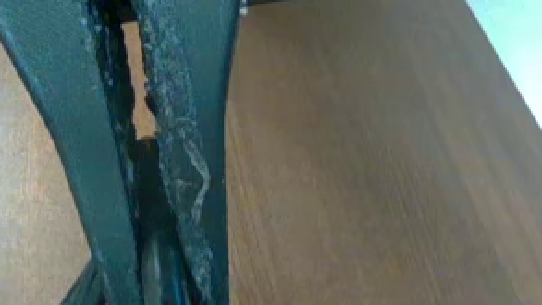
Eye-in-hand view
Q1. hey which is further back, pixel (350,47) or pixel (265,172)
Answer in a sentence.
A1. Pixel (350,47) is further away.

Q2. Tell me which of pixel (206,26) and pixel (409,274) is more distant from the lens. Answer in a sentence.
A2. Pixel (409,274) lies farther out.

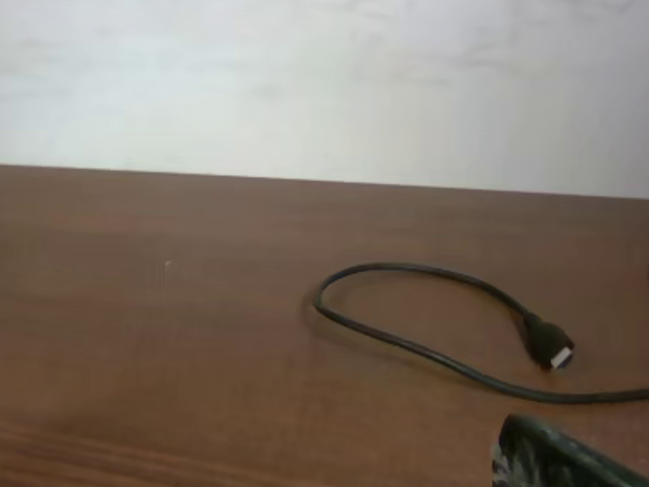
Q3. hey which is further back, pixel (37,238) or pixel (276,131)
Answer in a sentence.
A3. Pixel (276,131) is further away.

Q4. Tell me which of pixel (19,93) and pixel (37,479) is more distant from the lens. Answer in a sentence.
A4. Pixel (19,93) lies farther out.

